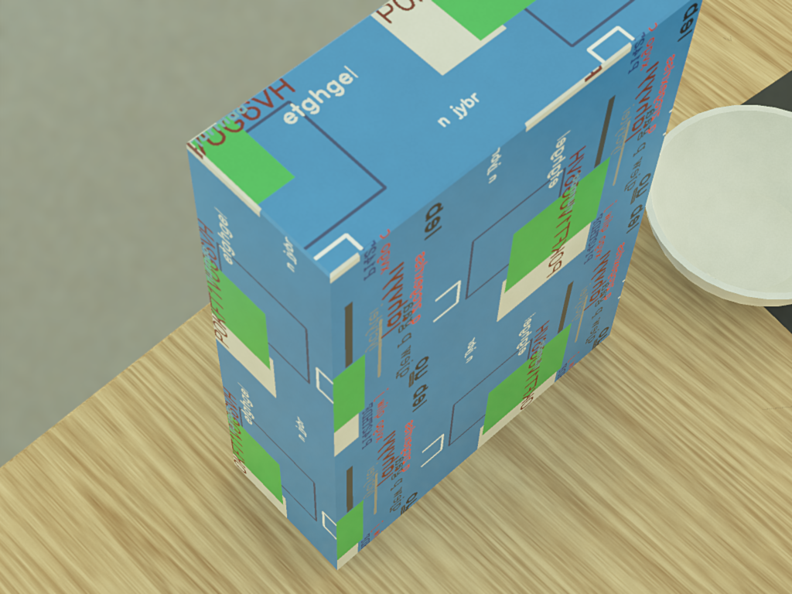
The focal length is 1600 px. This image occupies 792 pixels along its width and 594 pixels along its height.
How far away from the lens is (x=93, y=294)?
123.1 centimetres

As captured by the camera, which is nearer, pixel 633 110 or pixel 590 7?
pixel 590 7

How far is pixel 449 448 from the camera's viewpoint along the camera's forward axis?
60.9 cm

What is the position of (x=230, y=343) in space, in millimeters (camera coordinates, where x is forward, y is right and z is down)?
(534, -55, 15)

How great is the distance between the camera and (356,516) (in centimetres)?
58.1

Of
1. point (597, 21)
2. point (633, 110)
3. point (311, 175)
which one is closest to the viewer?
point (311, 175)

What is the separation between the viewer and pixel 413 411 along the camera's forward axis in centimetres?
54.9

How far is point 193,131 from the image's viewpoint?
1.18 meters

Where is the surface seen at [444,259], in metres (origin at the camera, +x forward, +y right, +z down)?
(0.477, 0.014, -0.011)

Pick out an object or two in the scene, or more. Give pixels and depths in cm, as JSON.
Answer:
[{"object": "box", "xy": [425, 238], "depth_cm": 45.5}]

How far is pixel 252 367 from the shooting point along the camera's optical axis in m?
0.53

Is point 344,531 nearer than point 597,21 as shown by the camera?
No

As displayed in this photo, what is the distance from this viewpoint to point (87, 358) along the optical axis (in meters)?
1.29

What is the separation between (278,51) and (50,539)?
649 mm

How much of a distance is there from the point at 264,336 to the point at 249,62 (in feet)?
2.31

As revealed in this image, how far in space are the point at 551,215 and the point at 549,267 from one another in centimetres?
3.7

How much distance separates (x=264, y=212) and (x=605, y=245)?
0.18 metres

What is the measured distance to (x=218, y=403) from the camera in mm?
645
